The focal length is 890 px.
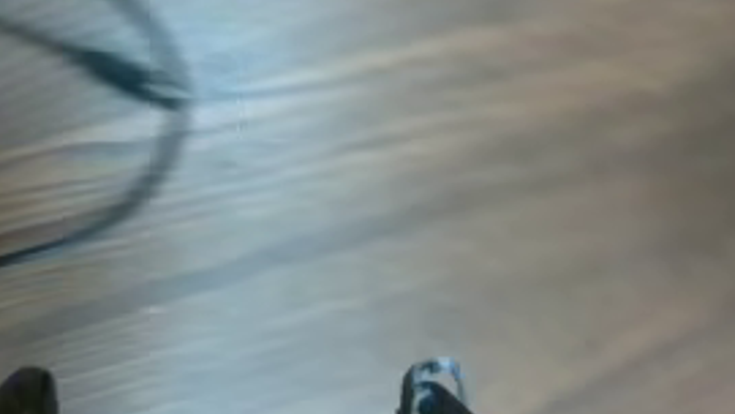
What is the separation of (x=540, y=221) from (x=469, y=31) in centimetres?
9.6

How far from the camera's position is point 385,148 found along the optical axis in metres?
0.409

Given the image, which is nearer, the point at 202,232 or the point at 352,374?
the point at 202,232

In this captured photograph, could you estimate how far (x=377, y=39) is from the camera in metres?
0.402

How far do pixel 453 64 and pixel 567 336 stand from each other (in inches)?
5.58

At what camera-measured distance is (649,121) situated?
0.448 m

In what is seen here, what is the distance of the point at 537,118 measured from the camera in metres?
0.430

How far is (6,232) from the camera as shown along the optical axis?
0.362 meters

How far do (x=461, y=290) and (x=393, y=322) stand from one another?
0.036 m

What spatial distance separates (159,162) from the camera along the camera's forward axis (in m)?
0.378

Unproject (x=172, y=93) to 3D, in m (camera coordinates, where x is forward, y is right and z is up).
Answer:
(0.376, -0.085, 0.049)

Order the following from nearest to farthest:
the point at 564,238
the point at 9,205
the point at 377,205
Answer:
the point at 9,205 → the point at 377,205 → the point at 564,238

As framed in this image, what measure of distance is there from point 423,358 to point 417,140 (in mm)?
101

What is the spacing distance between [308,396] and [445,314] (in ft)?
0.241

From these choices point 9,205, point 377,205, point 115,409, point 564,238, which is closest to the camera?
point 9,205

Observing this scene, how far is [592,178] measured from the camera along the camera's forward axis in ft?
1.450

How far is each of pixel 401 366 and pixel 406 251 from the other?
5.3cm

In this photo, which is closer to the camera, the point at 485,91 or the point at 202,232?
the point at 202,232

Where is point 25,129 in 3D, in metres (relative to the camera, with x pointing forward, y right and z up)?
(0.359, -0.145, 0.032)

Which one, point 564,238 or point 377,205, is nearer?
point 377,205

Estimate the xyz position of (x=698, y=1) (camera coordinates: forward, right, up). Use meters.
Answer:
(0.449, 0.160, 0.101)

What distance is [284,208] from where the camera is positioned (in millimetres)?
398

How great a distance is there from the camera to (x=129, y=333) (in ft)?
1.258
